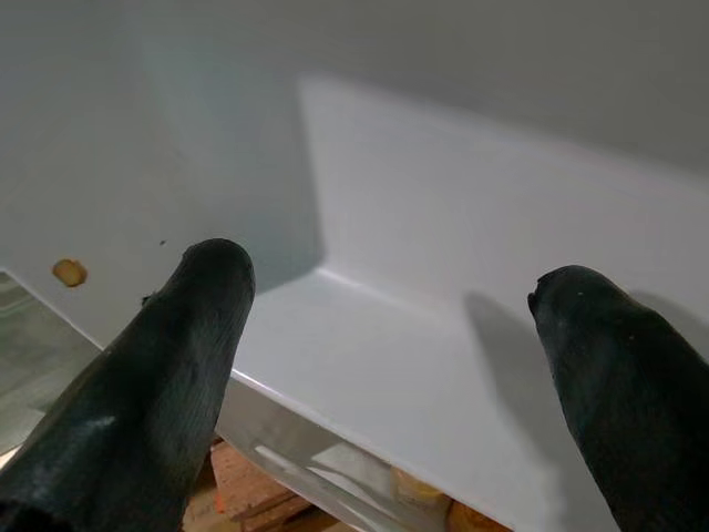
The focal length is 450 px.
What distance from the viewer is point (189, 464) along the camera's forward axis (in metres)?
0.070

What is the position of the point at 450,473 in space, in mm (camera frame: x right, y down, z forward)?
(33, 75, 153)

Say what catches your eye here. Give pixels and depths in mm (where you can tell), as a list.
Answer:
- orange cap [415, 486]
- bare door ledge [388, 378]: 178 mm

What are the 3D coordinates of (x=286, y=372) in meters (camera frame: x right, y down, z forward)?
(-0.029, 0.048, 0.186)

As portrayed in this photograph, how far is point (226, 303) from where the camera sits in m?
0.084

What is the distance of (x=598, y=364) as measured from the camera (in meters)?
0.075

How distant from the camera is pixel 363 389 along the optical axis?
177mm

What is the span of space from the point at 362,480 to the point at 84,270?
33.7 cm

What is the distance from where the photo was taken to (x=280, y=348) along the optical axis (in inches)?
7.54

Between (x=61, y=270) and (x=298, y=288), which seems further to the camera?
(x=298, y=288)

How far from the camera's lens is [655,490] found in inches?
2.48

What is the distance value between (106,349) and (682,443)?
80mm

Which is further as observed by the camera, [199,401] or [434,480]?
[434,480]

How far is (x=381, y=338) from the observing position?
0.618 feet

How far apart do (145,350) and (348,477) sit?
1.316ft

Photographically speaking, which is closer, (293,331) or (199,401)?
(199,401)

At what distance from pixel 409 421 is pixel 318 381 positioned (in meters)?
0.040

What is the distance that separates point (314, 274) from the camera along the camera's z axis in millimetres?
210
